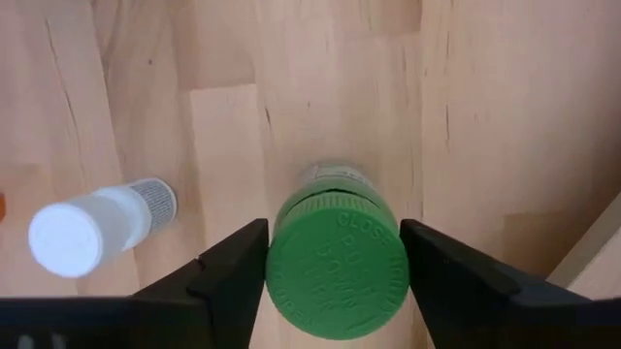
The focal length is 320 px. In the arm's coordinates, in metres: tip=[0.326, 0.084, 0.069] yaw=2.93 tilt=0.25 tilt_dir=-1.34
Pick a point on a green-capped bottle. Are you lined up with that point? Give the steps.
Green-capped bottle: pixel (337, 276)
Where the gripper would land: (339, 230)
Offset right in the image ≈ 0.000 m
Offset up in the image ≈ -0.008 m
Image right, in the arm's axes = (cos(yaw), sin(yaw)) = (cos(2.93), sin(2.93)) = (-0.978, 0.210)
Image up, in the arm's axes = (-sin(yaw), cos(yaw)) = (-0.210, -0.978)
Move = offset right × image right + offset up × image up = 0.000 × (-0.978, 0.210) + (-0.008) × (-0.210, -0.978) = (0.002, 0.008) m
Target = tip + move = (0.326, 0.084) + (0.002, 0.008) = (0.328, 0.092) m
Length of the move = √(0.002² + 0.008²) = 0.008 m
Lined up (within 0.02 m)? 0.008 < 0.02, so yes
